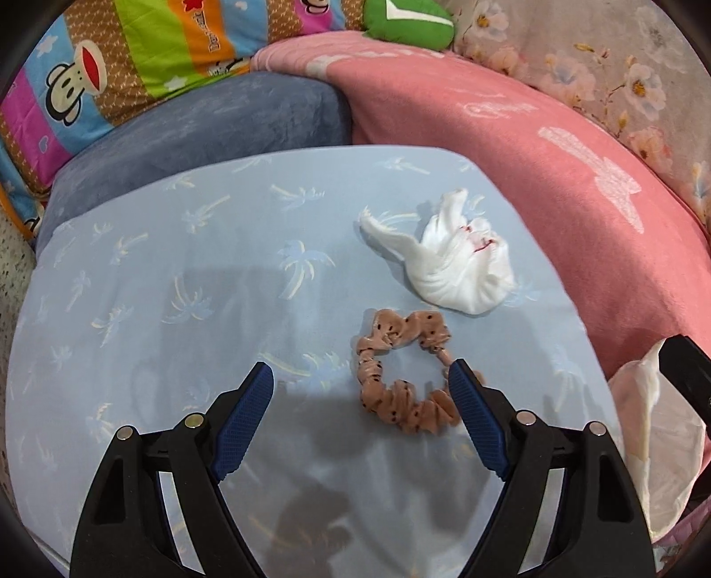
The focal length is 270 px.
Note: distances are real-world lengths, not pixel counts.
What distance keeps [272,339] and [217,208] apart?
0.145 m

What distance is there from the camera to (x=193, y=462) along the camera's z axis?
5.3cm

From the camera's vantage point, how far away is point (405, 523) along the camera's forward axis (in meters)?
0.107

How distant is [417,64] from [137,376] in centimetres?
71.9

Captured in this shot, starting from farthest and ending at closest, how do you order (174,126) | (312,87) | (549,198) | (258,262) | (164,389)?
1. (312,87)
2. (174,126)
3. (549,198)
4. (258,262)
5. (164,389)

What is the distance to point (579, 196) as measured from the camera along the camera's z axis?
241 mm

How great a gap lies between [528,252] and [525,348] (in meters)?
0.102

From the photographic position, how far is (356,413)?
14.1 centimetres

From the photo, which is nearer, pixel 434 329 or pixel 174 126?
pixel 434 329

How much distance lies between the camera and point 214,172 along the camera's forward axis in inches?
9.96

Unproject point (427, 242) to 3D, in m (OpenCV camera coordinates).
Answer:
(0.049, -0.036, 0.198)

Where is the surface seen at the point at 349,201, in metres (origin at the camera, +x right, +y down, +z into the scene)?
(-0.011, -0.079, 0.232)

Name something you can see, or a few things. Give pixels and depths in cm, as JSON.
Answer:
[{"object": "tan dotted scrunchie", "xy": [402, 369], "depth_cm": 15.6}, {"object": "tissue", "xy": [449, 262], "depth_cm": 18.2}]

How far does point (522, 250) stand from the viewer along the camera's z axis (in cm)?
22.1

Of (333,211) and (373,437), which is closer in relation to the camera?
(373,437)

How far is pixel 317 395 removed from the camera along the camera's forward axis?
145 millimetres

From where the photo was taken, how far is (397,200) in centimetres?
23.8

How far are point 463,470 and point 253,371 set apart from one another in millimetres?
126
